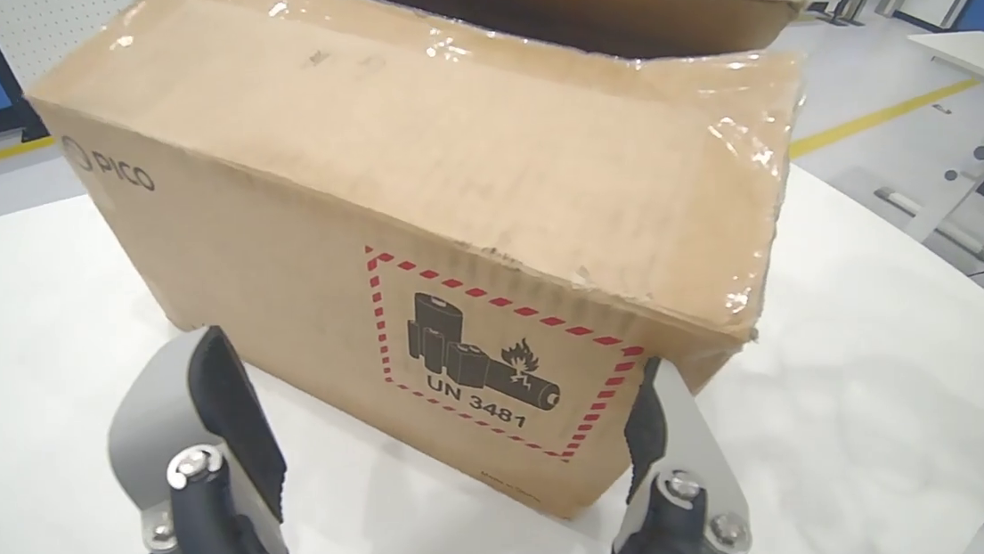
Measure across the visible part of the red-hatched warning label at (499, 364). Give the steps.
Actual size ≈ 9.3 cm
Opposite edges: (374, 318), (607, 405)
Size in the image = sqrt((607 - 374)^2 + (405 - 318)^2) = 249 px
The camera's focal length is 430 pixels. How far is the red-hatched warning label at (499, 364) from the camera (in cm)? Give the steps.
Depth = focal length * actual size / size in the image = 430 * 9.3 / 249 = 16.1 cm
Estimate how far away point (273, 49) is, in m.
0.172
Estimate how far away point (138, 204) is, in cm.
19.6
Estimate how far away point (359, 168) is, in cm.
13.8
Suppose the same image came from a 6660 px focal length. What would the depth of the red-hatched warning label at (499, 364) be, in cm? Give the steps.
Depth = focal length * actual size / size in the image = 6660 * 9.3 / 249 = 248.7 cm
